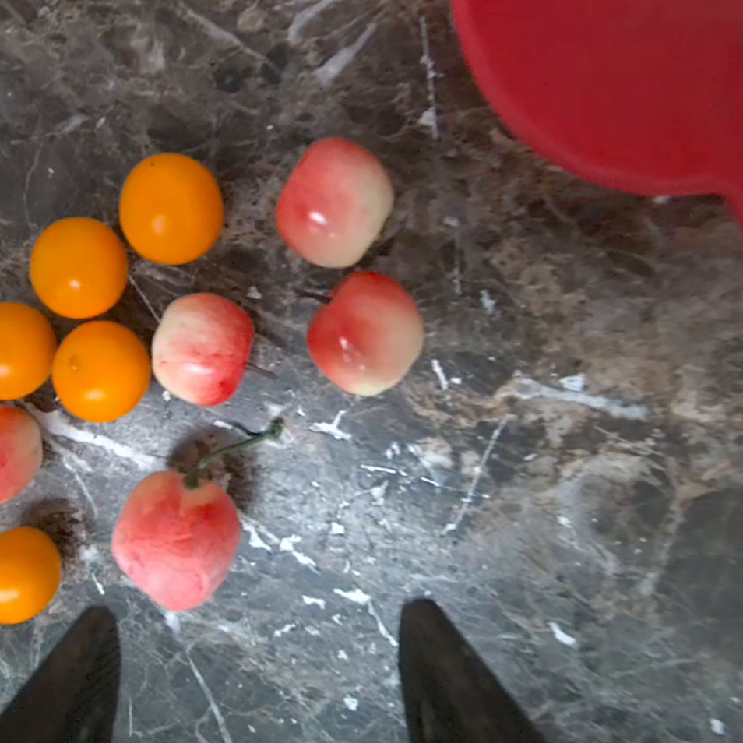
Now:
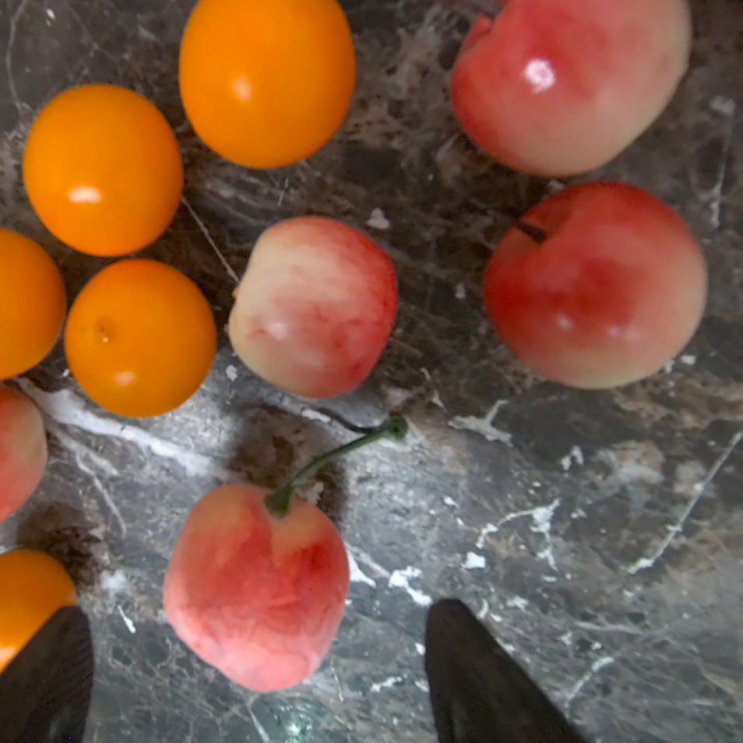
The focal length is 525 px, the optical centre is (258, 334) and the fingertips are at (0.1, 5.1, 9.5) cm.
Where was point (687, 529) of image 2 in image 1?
[475, 501]
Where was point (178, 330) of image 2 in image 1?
[124, 364]
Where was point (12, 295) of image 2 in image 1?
[23, 345]
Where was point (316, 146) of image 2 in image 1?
[202, 253]
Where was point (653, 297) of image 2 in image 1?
[385, 340]
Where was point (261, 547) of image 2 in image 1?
[172, 504]
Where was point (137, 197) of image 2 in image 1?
[99, 283]
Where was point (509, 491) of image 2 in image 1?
[354, 475]
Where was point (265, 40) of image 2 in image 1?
[168, 198]
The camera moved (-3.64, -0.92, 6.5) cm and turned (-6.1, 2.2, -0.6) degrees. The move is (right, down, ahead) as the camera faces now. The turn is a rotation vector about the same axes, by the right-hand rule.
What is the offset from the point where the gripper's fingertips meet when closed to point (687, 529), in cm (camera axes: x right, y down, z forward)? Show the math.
In image 1: (475, 501)
Lens distortion: small
Without the rotation = (475, 501) rotated by (6.1, -2.2, 0.6) degrees = (445, 441)
Disparity in x = 445 - 687 = -242 px
Pixels from centre = 445 - 258 = 187 px
Depth = (focal length * move right - pixels from centre * move ahead) / disparity = (525 * (-3.64) - 187 * 6.5) / (-242) = (-1911 - 1215.5) / (-242) = -3126.5 / (-242) = 12.9 cm
Right of the camera ~ 10.6 cm
Down from the camera ~ 4.5 cm
From the fingertips = (right, down, depth) - fingertips = (10.6, 4.5, 12.9) - (0.1, 5.1, 9.5) = (10.5, -0.6, 3.4) cm
Between the fingers? no
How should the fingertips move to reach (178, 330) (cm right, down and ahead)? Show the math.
In image 1: (124, 364)
Lens distortion: small
Without the rotation = (124, 364) rotated by (6.1, -2.2, 0.6) degrees = (102, 307)
Disparity in x = 102 - 178 = -76 px
Pixels from centre = 102 - 258 = -156 px
Depth = (focal length * move right - pixels from centre * move ahead) / disparity = (525 * (-3.64) - (-156) * 6.5) / (-76) = (-1911 - (-1014)) / (-76) = -897 / (-76) = 11.8 cm
Right of the camera = (x - centre x) * depth / focal length = (178 - 258) * 11.8 / 525 = -1.8 cm
Down from the camera = (y - centre y) * depth / focal length = (330 - 334) * 11.8 / 525 = -0.1 cm
From the fingertips = (right, down, depth) - fingertips = (-1.8, -0.1, 11.8) - (0.1, 5.1, 9.5) = (-1.9, -5.2, 2.3) cm
Between the fingers? no
